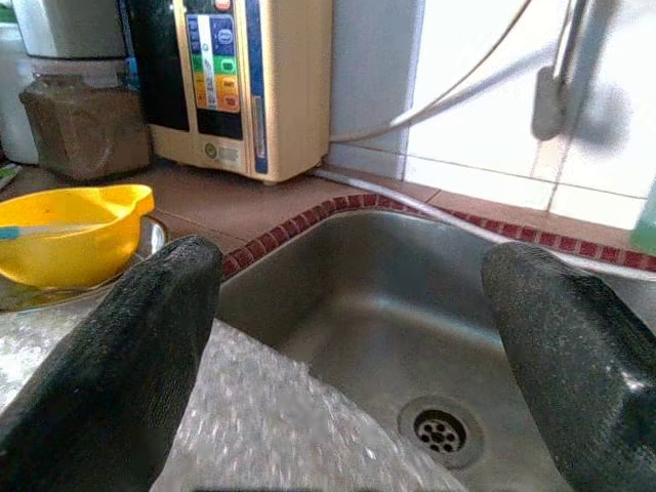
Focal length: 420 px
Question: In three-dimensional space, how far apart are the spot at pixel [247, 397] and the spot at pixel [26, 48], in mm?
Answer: Approximately 544 mm.

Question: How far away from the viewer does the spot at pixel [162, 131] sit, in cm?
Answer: Approximately 54.7 cm.

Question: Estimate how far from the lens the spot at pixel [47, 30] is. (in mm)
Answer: Approximately 465 mm.

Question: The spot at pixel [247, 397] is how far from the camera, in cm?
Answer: Approximately 18.9 cm.

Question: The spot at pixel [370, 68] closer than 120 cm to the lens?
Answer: Yes.

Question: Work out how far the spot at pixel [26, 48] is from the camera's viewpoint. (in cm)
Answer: Approximately 49.9 cm.

